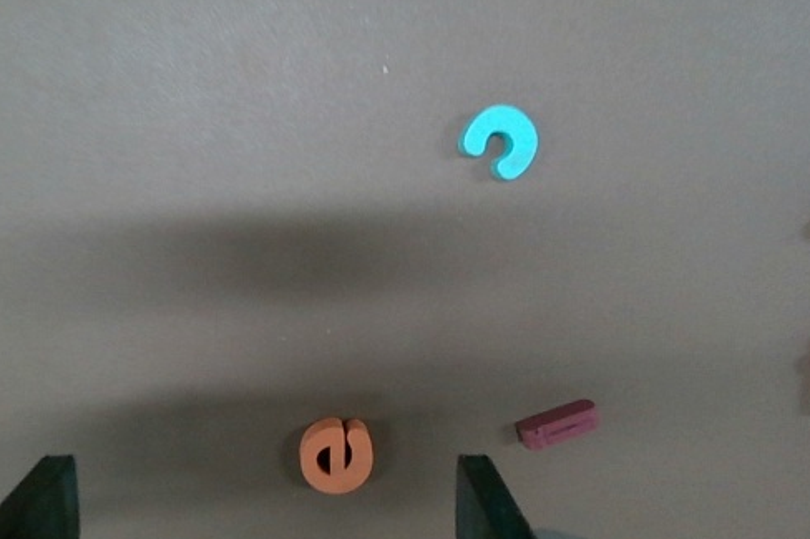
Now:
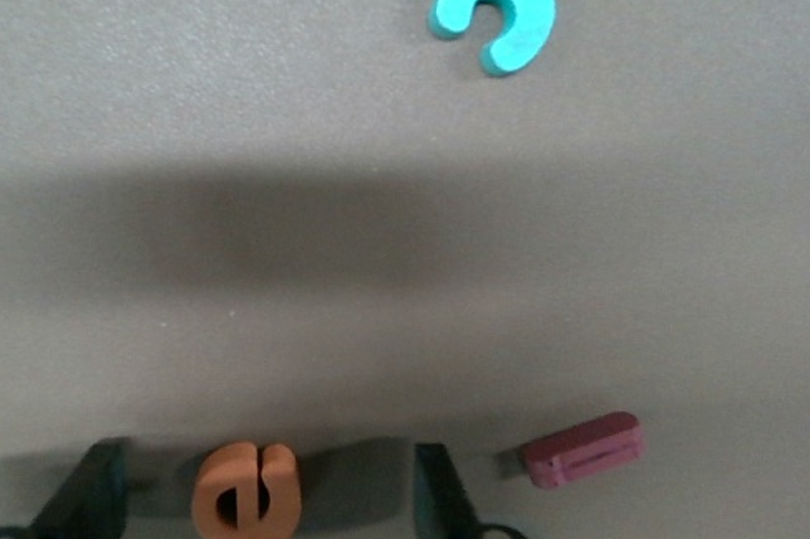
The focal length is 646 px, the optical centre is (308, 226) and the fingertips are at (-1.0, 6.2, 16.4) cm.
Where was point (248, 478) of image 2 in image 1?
[338, 440]
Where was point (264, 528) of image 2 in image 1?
[348, 474]
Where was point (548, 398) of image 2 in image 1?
[534, 387]
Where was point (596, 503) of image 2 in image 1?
[568, 460]
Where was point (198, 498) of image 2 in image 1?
[305, 453]
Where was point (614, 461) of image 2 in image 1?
[579, 431]
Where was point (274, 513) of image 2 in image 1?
[355, 464]
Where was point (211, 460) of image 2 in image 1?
[313, 427]
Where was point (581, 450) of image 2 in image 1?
[557, 423]
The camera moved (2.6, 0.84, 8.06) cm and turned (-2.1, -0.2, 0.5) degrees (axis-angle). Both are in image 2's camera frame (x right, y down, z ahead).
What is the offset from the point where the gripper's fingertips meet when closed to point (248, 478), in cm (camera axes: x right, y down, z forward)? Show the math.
Match in image 1: (338, 440)
Lens distortion: small
Corrected for the turn = (338, 440) rotated by (2.1, 0.2, -0.5) degrees = (342, 414)
Disparity in x = 342 - 248 = 94 px
Pixels from centre = 342 - 308 = 34 px
Depth = (focal length · move right - pixels from centre · move ahead) / disparity = (646 · 2.6 - 34 · 8.06) / 94 = (1679.6 - 274.04) / 94 = 1405.56 / 94 = 15.0 cm
Right of the camera = (x - centre x) · depth / focal length = (248 - 308) · 15.0 / 646 = -1.4 cm
Down from the camera = (y - centre y) · depth / focal length = (478 - 226) · 15.0 / 646 = 5.9 cm
Offset = (right, down, depth) - fingertips = (-1.4, 5.9, 15.0) - (-1.0, 6.2, 16.4) = (-0.4, -0.3, -1.4) cm
If I closed now, would that point be between the fingertips? yes
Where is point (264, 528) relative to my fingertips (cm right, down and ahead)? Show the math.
Match in image 1: (348, 474)
Lens distortion: small
Corrected for the turn = (348, 474) rotated by (2.1, 0.2, -0.5) degrees = (352, 447)
Disparity in x = 352 - 264 = 88 px
Pixels from centre = 352 - 308 = 44 px
Depth = (focal length · move right - pixels from centre · move ahead) / disparity = (646 · 2.6 - 44 · 8.06) / 88 = (1679.6 - 354.64) / 88 = 1324.96 / 88 = 15.1 cm
Right of the camera = (x - centre x) · depth / focal length = (264 - 308) · 15.1 / 646 = -1.0 cm
Down from the camera = (y - centre y) · depth / focal length = (528 - 226) · 15.1 / 646 = 7.1 cm
Offset = (right, down, depth) - fingertips = (-1.0, 7.1, 15.1) - (-1.0, 6.2, 16.4) = (0.0, 0.9, -1.3) cm
If I closed now, would that point be between the fingertips? yes
